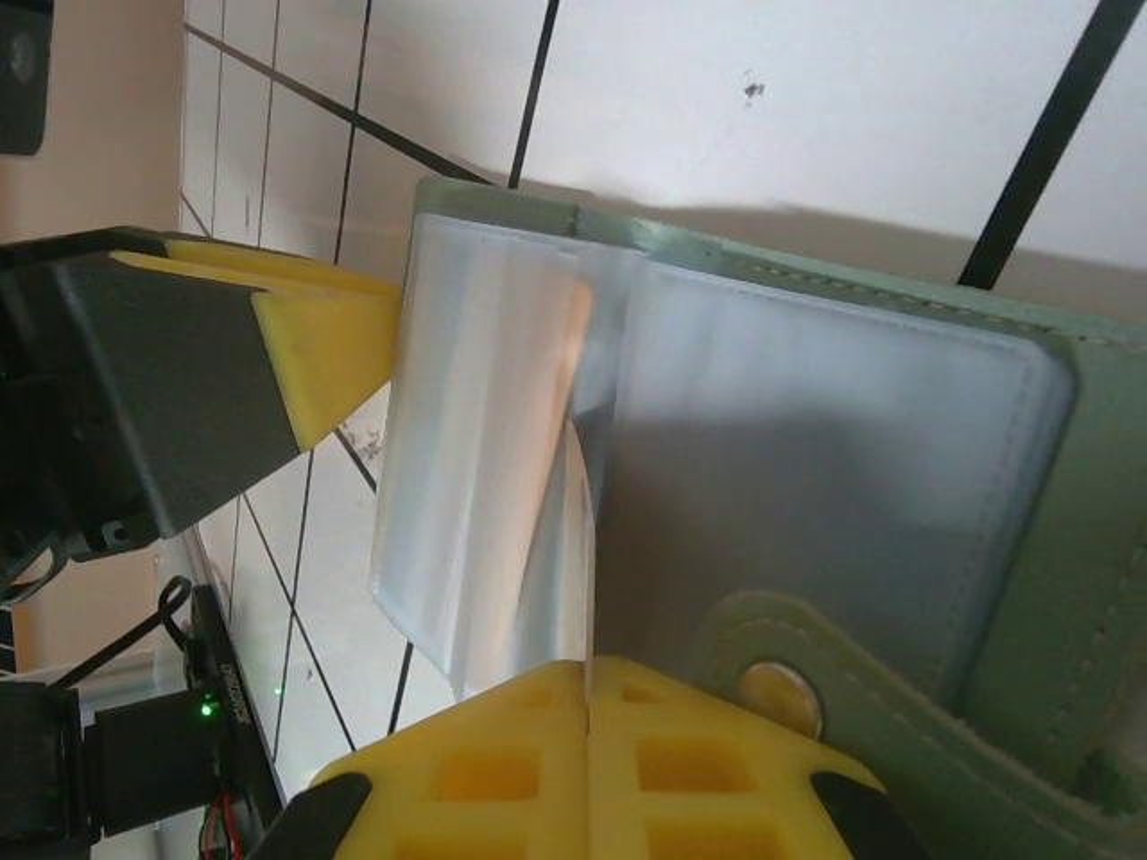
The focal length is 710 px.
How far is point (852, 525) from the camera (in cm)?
8.3
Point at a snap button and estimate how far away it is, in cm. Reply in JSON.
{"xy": [780, 690], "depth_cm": 8.3}
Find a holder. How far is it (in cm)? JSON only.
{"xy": [1094, 466], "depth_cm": 6.6}
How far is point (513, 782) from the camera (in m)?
0.071
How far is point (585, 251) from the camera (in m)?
0.119
